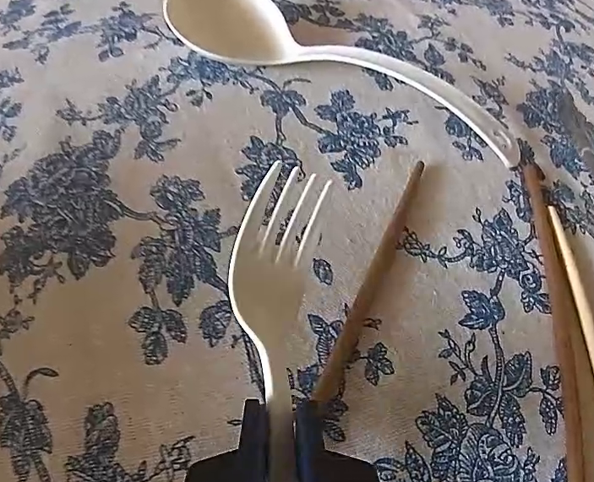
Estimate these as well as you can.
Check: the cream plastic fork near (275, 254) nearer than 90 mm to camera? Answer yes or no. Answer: no
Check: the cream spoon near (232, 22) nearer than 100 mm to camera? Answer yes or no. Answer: no
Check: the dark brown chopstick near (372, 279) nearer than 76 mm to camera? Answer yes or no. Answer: no
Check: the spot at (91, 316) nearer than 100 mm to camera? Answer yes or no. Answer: no
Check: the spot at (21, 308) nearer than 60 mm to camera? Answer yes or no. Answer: no
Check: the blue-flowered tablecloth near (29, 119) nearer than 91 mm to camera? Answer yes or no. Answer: no
